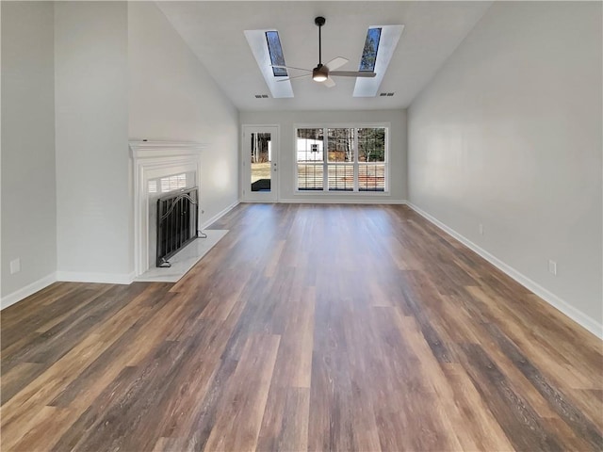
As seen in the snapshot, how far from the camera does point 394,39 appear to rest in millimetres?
5484

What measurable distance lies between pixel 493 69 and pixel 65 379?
479 cm

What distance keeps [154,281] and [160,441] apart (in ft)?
7.20

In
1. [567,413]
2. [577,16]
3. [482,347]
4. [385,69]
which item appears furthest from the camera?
[385,69]

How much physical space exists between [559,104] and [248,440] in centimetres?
319

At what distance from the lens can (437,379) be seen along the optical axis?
1932 mm

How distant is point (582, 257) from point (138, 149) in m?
3.72

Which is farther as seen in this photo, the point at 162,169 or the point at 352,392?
the point at 162,169

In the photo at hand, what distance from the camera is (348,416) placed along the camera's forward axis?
165 cm

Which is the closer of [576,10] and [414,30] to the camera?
[576,10]

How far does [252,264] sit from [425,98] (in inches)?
210

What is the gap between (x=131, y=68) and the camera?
3400mm

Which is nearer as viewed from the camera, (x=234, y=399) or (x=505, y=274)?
(x=234, y=399)

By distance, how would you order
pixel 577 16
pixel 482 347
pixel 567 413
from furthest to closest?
pixel 577 16, pixel 482 347, pixel 567 413

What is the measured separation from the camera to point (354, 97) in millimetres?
8234

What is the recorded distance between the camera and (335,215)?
25.1ft

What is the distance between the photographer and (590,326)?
8.11ft

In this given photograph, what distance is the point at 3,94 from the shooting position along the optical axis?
2.74 metres

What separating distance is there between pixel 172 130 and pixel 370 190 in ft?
20.1

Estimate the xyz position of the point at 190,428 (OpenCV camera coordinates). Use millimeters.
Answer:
(-474, 869, 1572)

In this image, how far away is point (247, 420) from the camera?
1629mm

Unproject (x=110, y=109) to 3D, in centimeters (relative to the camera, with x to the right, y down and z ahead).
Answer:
(-171, -104, 330)

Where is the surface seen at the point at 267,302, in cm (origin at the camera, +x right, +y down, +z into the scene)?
(-28, 63, 299)
